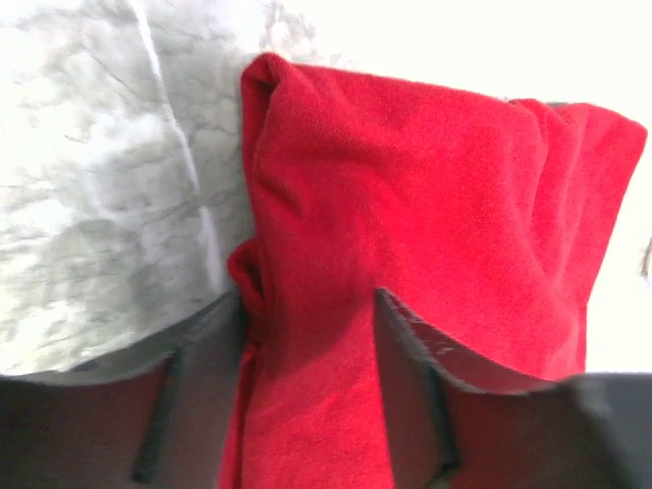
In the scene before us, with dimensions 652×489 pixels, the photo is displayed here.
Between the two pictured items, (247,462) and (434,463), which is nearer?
(434,463)

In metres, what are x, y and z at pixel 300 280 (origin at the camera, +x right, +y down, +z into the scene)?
(-0.008, 0.011, 0.136)

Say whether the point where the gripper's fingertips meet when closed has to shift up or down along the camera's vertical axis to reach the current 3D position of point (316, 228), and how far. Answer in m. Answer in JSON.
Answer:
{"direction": "up", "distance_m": 0.024}

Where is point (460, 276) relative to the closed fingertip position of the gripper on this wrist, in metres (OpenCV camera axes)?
(0.065, -0.005, 0.023)

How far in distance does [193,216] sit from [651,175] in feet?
1.29

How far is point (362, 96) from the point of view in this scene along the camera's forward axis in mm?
135

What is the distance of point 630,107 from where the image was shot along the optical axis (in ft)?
0.91

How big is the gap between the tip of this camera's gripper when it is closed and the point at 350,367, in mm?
32

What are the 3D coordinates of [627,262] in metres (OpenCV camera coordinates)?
(0.297, 0.015, 0.387)

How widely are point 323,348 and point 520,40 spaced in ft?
0.56

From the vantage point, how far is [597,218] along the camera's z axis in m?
0.25

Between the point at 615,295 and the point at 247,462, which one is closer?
the point at 247,462

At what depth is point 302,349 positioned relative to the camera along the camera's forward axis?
141mm

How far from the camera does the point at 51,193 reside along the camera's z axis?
107mm

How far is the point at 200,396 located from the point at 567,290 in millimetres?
248

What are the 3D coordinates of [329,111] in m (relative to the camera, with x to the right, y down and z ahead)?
(0.002, -0.043, 0.126)

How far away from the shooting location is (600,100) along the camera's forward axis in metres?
0.25

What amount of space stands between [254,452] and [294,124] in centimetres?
12.0

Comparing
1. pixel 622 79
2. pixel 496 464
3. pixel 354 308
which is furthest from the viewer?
pixel 622 79

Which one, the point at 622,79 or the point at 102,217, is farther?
the point at 622,79

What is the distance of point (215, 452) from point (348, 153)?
0.321 feet

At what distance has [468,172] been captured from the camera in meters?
0.16

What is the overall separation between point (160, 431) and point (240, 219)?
0.274ft

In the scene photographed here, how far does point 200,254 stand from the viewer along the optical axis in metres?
0.14

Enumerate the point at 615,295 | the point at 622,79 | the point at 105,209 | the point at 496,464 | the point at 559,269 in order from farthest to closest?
1. the point at 615,295
2. the point at 622,79
3. the point at 559,269
4. the point at 105,209
5. the point at 496,464

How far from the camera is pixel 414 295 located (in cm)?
16.2

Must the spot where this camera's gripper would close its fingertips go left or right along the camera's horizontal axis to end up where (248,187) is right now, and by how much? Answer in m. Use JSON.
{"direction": "left", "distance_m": 0.020}
